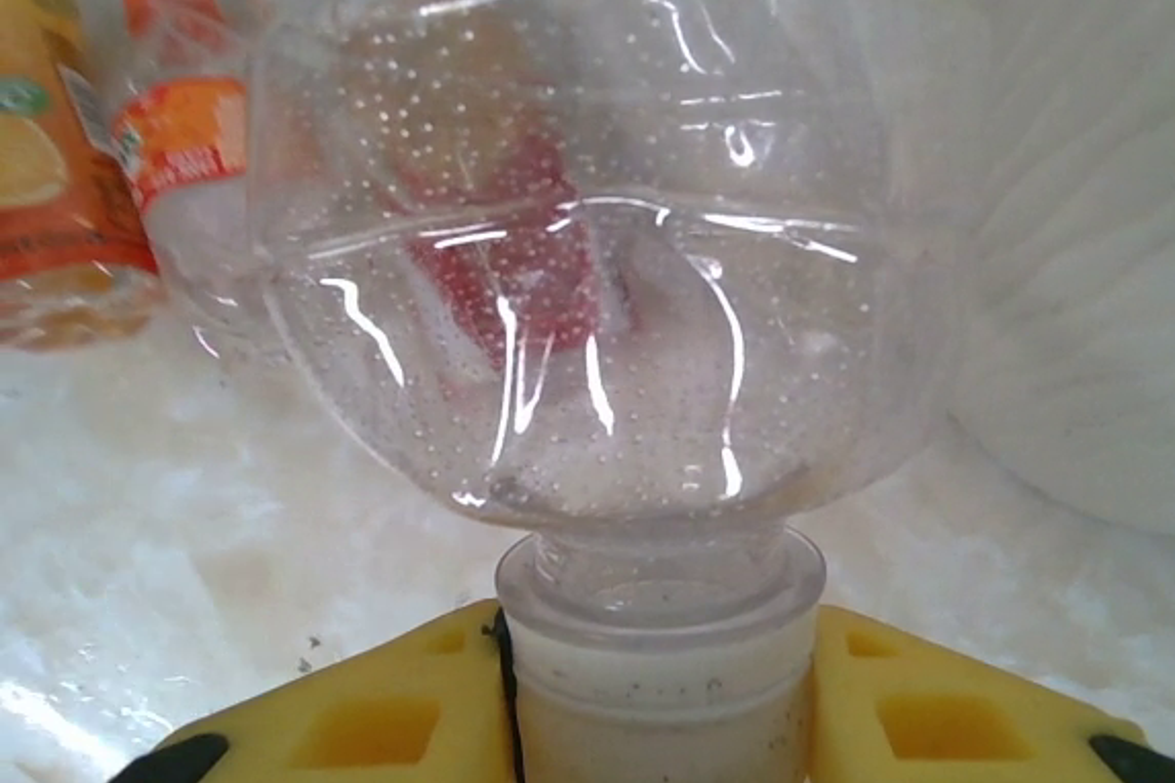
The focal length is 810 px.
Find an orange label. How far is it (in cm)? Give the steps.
Position in the image: (179, 136)
Edges: (121, 160), (245, 112)
Span in pixels = √((245 - 121)² + (160 - 112)²) = 133 px
Real span ≈ 4.0 cm
Depth = focal length · real span / span in pixels = 810 · 4.0 / 133 = 24.4 cm
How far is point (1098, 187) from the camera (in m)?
0.16
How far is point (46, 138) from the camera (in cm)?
24.8
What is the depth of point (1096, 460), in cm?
23.4
